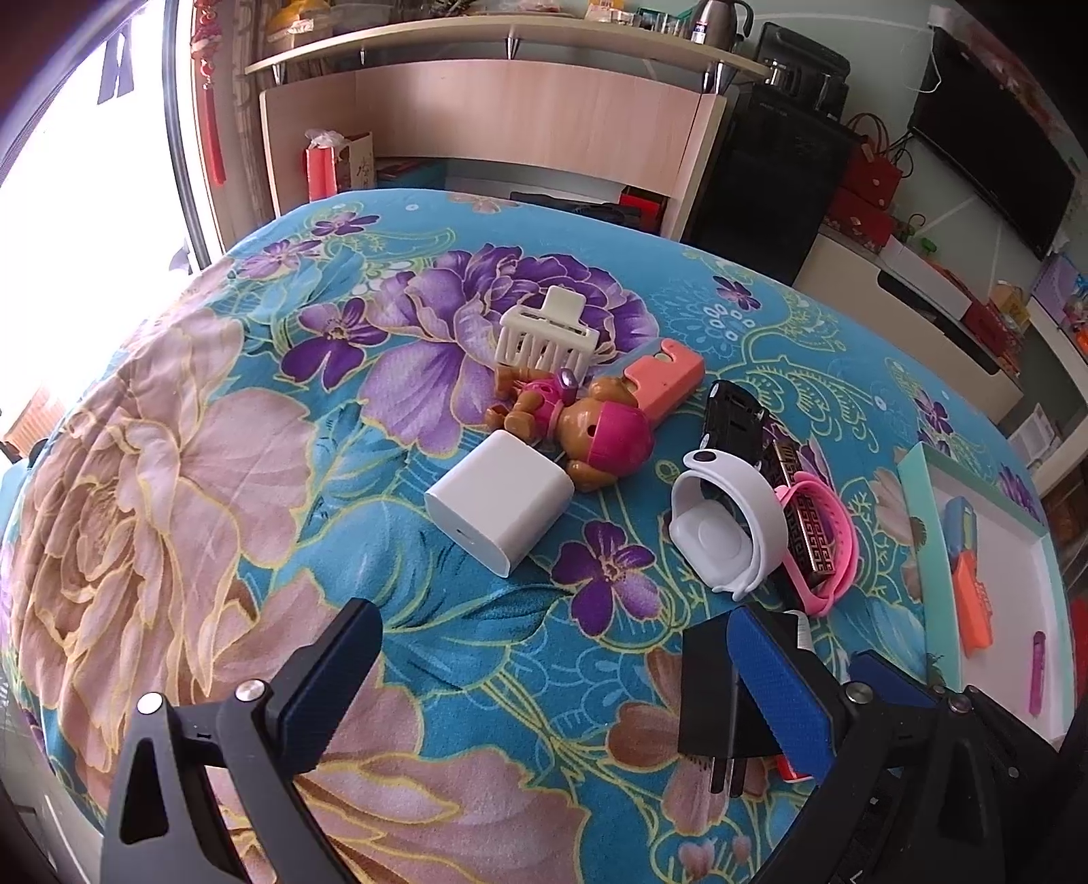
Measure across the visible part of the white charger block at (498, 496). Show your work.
Physical size ≈ 4.2 cm
Endpoints: (459, 462), (542, 534)
Size in the image = √((542 − 459)² + (534 − 462)²) = 110 px
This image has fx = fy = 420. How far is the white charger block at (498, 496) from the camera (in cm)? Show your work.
Depth = focal length × physical size ÷ size in the image = 420 × 4.2 ÷ 110 = 16.0 cm
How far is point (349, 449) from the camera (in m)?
0.178
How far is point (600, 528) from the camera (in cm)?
17.7
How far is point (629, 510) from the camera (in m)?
0.185
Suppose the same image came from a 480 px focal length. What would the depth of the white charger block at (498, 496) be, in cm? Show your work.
Depth = focal length × physical size ÷ size in the image = 480 × 4.2 ÷ 110 = 18.3 cm
